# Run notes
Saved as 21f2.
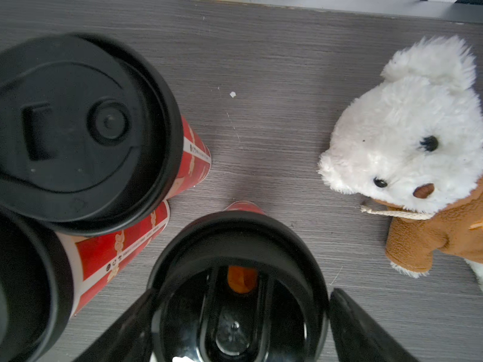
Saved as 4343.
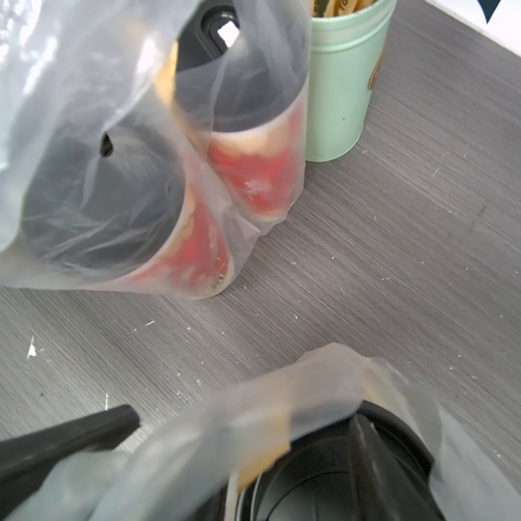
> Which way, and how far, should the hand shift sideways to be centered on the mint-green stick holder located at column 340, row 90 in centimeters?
3.5 cm to the right.
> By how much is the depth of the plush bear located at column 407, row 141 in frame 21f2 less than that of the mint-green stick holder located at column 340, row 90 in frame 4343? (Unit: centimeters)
7.3 cm.
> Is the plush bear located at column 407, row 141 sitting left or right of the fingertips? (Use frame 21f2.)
Right.
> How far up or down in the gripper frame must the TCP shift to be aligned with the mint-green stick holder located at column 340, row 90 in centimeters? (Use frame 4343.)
9.9 cm up.
